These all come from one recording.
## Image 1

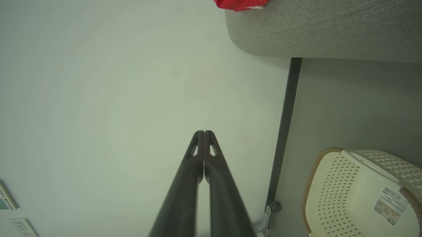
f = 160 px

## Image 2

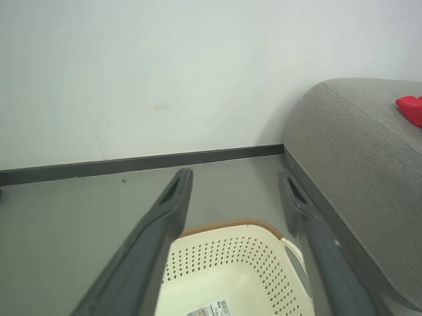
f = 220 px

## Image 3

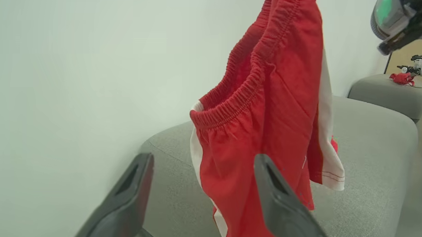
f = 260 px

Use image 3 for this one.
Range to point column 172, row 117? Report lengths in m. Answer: 0.744
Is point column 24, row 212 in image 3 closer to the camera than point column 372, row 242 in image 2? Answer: no
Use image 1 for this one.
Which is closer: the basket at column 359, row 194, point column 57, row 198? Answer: basket at column 359, row 194
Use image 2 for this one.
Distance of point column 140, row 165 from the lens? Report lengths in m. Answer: 0.644
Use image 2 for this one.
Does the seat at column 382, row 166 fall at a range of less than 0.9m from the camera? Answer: yes
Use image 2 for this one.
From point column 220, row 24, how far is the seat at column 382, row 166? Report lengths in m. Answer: 0.440
